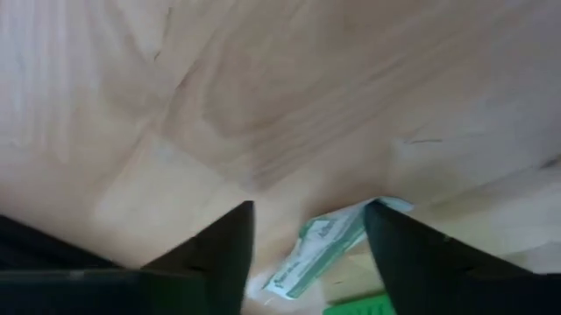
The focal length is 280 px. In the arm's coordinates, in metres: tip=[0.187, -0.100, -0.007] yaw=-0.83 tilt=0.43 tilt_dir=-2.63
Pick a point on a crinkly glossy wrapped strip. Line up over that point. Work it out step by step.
Crinkly glossy wrapped strip: at (320, 249)
Spot straight below the gripper: (309, 209)
Offset right in the image ≈ 0.007 m
Offset up in the image ≈ -0.024 m
Image right, in the arm's axes = (cos(yaw), sin(yaw)) = (cos(-0.83), sin(-0.83)) = (0.675, -0.738)
Image up, in the arm's axes = (-sin(yaw), cos(yaw)) = (0.738, 0.675)
Move = offset right * image right + offset up * image up = 0.007 * (0.675, -0.738) + (-0.024) * (0.738, 0.675) = (-0.013, -0.021) m
Target = tip + move = (0.187, -0.100) + (-0.013, -0.021) = (0.174, -0.121) m
Length of the move = sqrt((-0.013)^2 + (-0.021)^2) = 0.025 m
Lined up already (within 0.02 m)? 0.025 >= 0.02, so no
